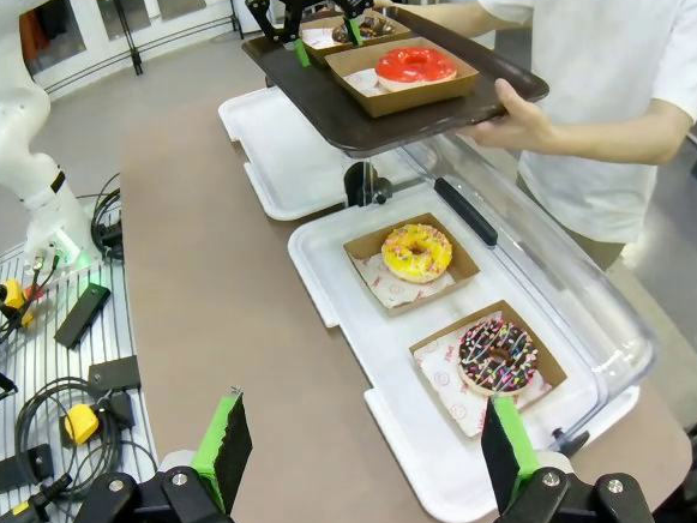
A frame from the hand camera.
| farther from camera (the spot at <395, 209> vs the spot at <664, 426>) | The spot at <395, 209>. |
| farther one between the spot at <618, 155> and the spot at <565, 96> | The spot at <565, 96>. |
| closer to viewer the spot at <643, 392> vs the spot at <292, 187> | The spot at <643, 392>. |
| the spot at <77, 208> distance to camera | 80.8 cm. |
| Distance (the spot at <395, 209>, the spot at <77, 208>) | 67.1 cm. |
